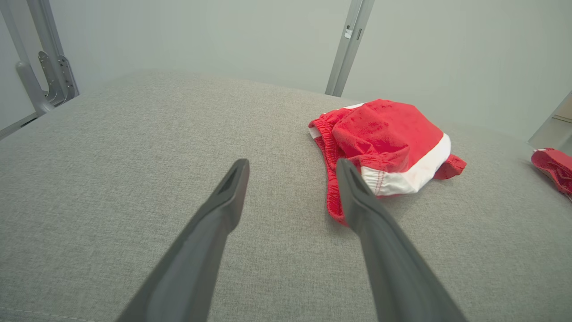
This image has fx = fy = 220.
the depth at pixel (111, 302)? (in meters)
Approx. 0.147 m.
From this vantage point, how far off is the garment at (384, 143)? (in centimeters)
Approx. 22.8 cm.
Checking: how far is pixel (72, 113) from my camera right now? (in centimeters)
Approx. 29.6 cm.
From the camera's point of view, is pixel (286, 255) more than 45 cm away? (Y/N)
N.
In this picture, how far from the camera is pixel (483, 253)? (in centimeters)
Approx. 22.9 cm.
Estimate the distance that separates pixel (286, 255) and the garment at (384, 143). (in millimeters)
Approx. 149 mm.
